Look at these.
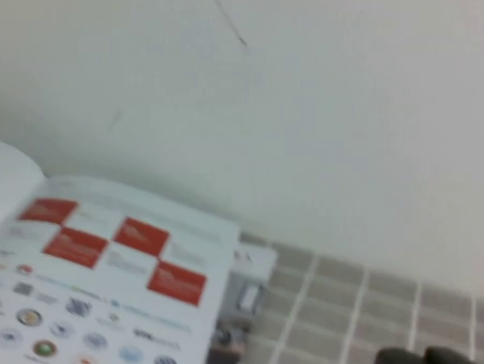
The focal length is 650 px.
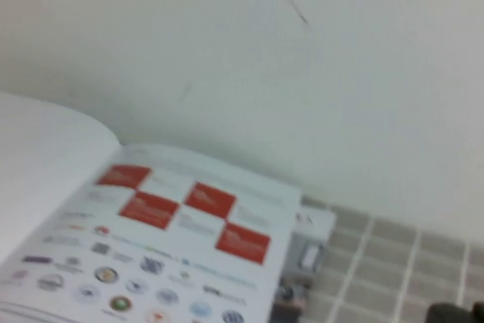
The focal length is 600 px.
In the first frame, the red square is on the left.
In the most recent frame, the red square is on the left.
